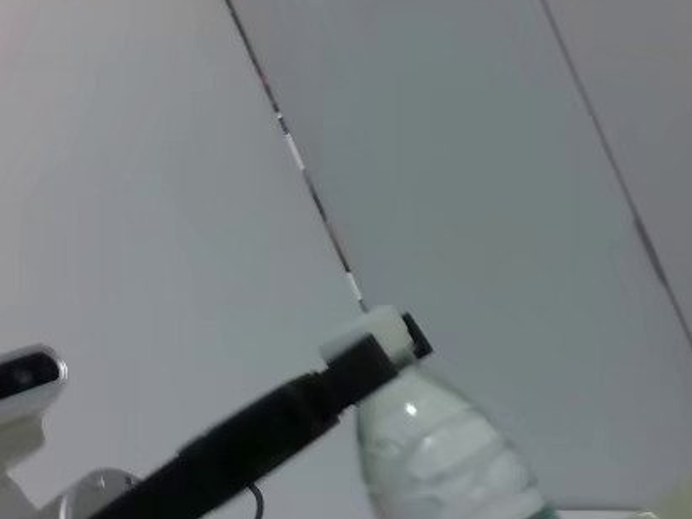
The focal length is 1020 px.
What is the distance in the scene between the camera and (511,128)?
730 mm

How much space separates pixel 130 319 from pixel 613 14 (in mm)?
501

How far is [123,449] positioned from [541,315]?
1.242 ft

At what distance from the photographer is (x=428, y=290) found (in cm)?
90.5

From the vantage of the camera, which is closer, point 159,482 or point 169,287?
point 159,482

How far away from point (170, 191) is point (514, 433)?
15.00 inches

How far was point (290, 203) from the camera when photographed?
100.0cm

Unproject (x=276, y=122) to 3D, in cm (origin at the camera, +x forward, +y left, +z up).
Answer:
(101.0, 6.8, 13.5)

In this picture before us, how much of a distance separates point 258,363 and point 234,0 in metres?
0.355

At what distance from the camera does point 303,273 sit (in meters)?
0.994

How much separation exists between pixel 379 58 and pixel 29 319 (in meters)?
0.366

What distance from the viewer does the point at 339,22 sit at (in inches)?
34.32

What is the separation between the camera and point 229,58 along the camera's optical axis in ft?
3.280

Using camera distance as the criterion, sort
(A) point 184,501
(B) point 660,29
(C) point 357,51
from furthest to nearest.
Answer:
(C) point 357,51
(B) point 660,29
(A) point 184,501

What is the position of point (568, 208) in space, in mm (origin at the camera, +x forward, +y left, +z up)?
(709, -156, 36)

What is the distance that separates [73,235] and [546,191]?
42.1 centimetres

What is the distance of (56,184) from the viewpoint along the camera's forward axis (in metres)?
0.903

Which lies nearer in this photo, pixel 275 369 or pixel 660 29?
pixel 660 29

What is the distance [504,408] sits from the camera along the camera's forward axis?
0.871 metres

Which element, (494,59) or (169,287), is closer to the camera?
(494,59)

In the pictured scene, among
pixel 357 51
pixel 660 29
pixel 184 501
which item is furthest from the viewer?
pixel 357 51

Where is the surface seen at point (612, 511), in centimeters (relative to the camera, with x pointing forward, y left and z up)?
(79.2, -20.9, -19.8)

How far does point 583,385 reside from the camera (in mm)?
765
